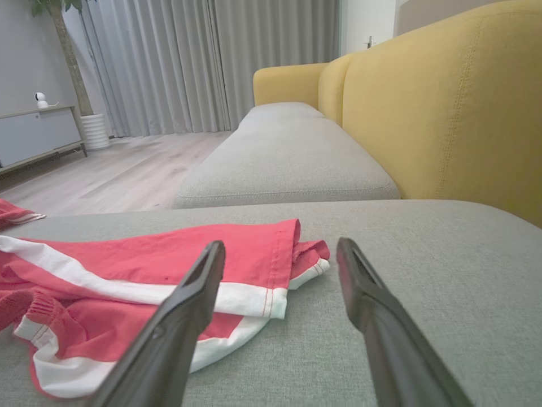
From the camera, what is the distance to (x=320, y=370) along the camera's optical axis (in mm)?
185

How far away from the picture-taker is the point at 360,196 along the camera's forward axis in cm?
62.1

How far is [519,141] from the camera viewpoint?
510 mm

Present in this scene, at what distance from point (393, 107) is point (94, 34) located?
159.52 inches

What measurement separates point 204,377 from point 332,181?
0.522m

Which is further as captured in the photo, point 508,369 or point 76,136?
point 76,136

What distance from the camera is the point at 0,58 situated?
2.412 m

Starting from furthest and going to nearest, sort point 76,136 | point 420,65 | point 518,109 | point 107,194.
point 76,136 → point 107,194 → point 420,65 → point 518,109

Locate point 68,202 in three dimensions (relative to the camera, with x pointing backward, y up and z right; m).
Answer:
(-1.691, 0.008, -1.226)

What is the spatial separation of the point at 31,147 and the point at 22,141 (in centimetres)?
9.0

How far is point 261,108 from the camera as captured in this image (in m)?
2.365

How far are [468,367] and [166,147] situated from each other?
3.170 metres

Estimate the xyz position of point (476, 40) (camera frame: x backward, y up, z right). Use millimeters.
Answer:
(-488, 285, 359)

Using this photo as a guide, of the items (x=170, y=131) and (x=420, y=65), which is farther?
(x=170, y=131)

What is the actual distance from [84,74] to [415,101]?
388.0 cm

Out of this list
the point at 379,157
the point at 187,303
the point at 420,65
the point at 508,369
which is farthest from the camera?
the point at 379,157

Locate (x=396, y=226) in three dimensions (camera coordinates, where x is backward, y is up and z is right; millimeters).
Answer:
(-361, -31, 166)

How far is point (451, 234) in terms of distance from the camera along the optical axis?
13.37 inches

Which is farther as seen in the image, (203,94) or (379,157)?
(203,94)

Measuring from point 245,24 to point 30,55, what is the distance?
7.221 feet

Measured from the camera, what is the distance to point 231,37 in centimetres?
341.7

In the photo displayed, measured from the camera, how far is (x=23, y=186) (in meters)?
2.106

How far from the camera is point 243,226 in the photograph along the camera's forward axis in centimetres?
29.9
